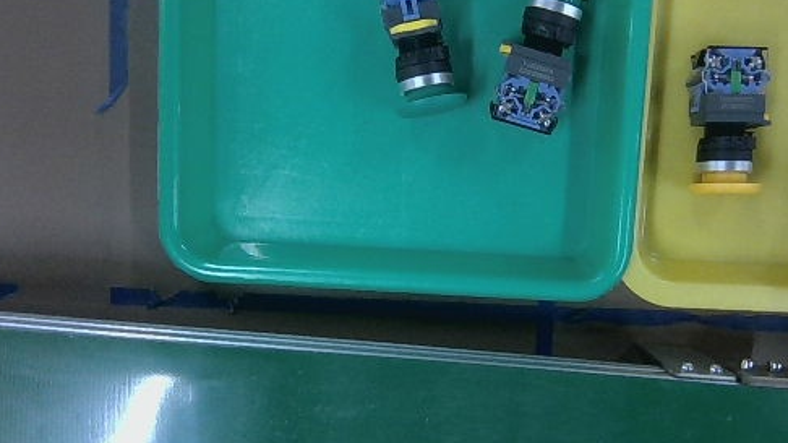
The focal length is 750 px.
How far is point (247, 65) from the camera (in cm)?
40.9
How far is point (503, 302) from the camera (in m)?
0.436
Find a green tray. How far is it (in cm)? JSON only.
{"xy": [299, 182], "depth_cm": 41.9}
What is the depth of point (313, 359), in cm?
36.5
